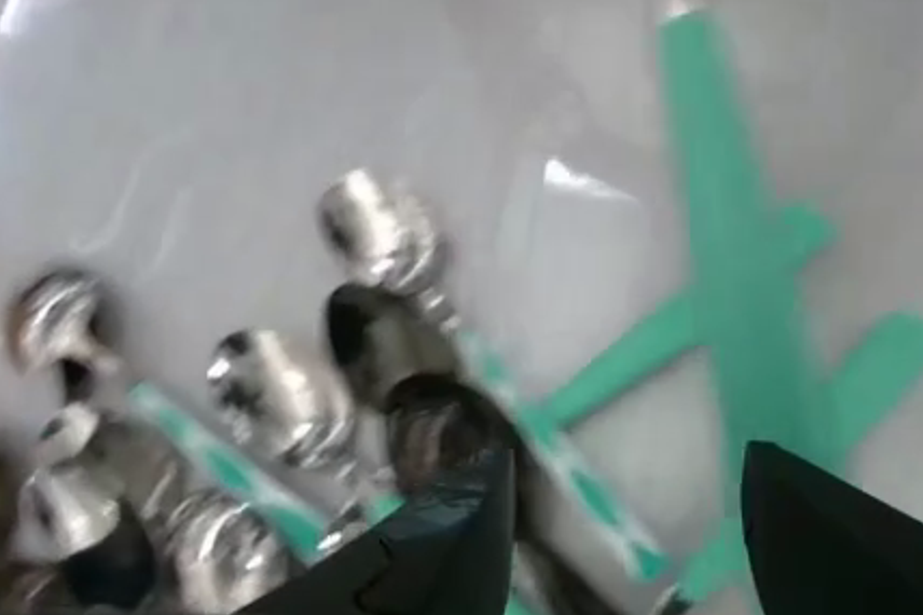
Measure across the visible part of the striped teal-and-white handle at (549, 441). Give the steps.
Physical size ≈ 10.0 cm
Opposite edges: (461, 331), (656, 575)
Size in pixels = sqrt((656 - 461)^2 + (575 - 331)^2) = 312 px
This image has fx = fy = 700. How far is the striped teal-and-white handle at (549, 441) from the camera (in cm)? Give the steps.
Depth = focal length * physical size / size in pixels = 700 * 10.0 / 312 = 22.4 cm
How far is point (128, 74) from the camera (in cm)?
30.7
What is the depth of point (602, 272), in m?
0.249
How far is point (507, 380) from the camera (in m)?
0.228
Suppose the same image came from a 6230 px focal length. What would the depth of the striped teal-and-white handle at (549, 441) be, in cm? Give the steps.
Depth = focal length * physical size / size in pixels = 6230 * 10.0 / 312 = 199.7 cm
